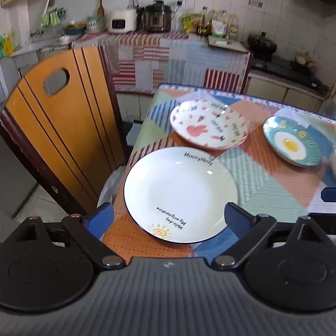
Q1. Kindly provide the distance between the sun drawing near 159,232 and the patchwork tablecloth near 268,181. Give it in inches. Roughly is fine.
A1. About 10 inches, straight-line.

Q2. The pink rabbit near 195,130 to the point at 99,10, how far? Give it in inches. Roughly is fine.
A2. Roughly 65 inches.

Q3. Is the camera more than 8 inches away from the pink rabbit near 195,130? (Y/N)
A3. Y

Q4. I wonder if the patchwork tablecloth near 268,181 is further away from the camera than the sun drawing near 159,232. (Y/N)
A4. Y

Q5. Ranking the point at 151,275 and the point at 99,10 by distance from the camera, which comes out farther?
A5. I'd go with the point at 99,10.

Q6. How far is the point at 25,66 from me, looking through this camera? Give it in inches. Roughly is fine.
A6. Close to 50 inches.

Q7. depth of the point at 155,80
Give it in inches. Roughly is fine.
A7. The camera is 52 inches from the point at 155,80.

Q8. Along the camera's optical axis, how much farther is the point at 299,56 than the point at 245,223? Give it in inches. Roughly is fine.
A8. The gap is 40 inches.

